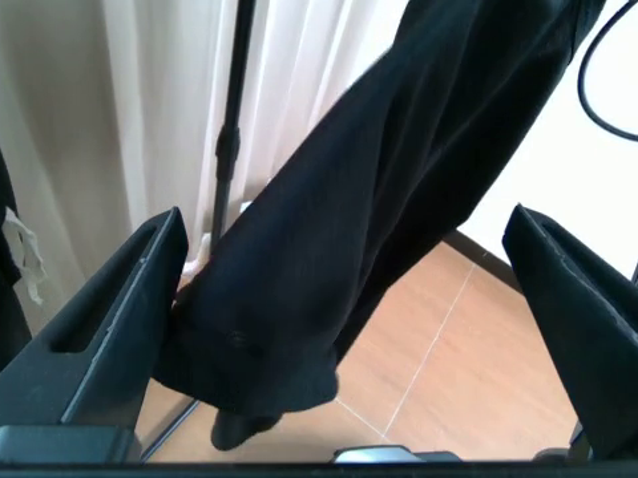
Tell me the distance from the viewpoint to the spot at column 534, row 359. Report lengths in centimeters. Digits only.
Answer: 150.6
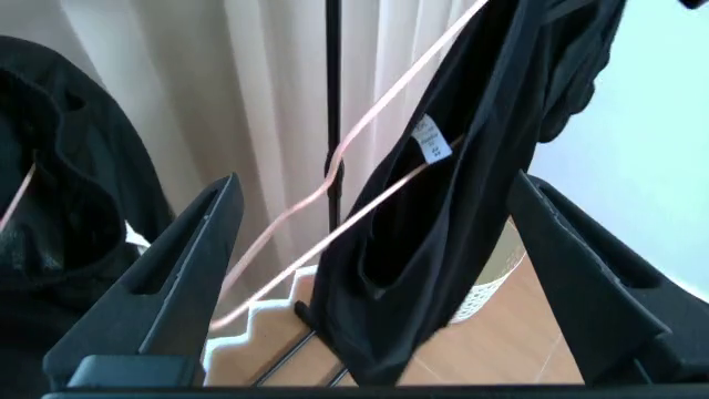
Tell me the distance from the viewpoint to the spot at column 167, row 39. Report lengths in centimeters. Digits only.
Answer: 54.9
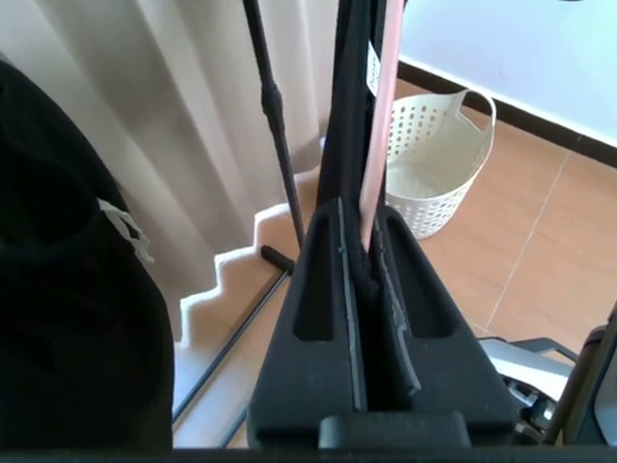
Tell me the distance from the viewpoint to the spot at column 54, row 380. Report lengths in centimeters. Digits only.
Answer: 35.9
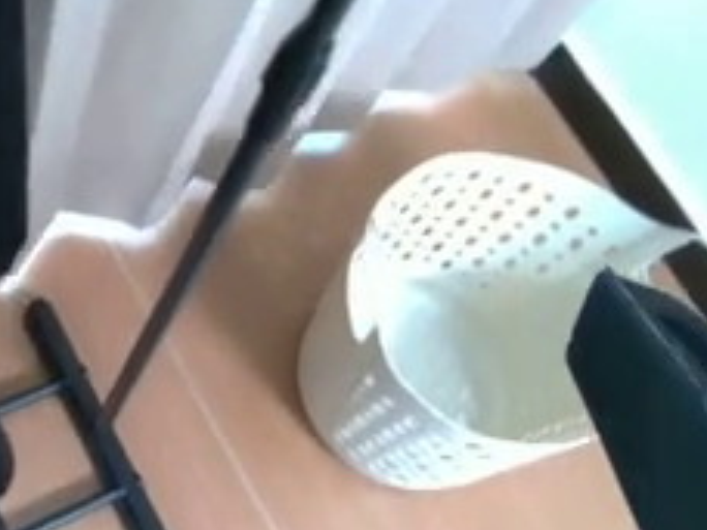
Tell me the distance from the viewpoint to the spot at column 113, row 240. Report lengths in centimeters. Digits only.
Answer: 142.1
